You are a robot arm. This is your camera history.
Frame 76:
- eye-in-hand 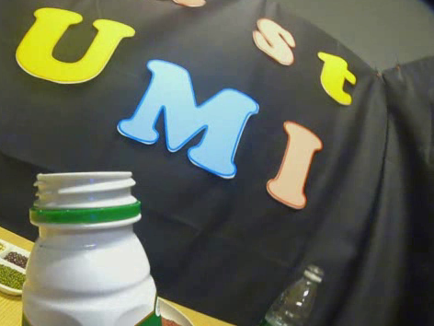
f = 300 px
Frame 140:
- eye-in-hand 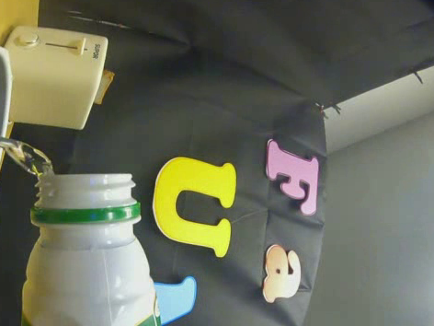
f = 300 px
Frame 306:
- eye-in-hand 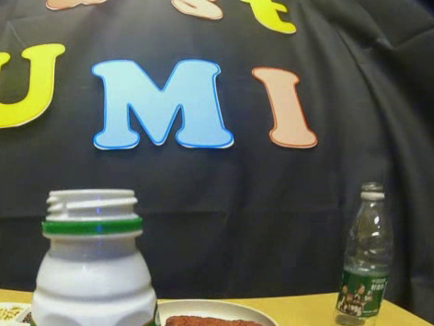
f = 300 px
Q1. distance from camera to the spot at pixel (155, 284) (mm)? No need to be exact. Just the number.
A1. 683

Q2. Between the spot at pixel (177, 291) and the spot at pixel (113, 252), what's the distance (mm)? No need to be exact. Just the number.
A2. 681

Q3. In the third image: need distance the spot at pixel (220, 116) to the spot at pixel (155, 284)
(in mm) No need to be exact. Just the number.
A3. 536

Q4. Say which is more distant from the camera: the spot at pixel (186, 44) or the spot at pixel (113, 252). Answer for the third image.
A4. spot at pixel (186, 44)

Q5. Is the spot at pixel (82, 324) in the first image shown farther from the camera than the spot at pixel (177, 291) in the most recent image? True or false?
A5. False.

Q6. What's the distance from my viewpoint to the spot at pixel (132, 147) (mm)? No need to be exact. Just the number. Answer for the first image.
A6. 814

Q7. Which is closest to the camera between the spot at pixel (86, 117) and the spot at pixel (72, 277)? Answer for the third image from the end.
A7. spot at pixel (72, 277)

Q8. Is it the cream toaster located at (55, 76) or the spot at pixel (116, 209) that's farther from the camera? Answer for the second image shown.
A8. cream toaster located at (55, 76)

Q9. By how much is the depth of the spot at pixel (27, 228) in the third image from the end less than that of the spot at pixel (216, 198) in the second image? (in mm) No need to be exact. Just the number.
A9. 397

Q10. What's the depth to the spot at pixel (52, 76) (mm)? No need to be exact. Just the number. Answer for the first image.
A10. 779

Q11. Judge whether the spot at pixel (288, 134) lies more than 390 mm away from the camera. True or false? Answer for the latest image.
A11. True.

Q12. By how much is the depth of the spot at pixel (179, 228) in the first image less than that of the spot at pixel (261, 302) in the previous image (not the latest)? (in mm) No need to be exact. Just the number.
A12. 261

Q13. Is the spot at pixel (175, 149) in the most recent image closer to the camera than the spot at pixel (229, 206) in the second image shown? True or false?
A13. True.

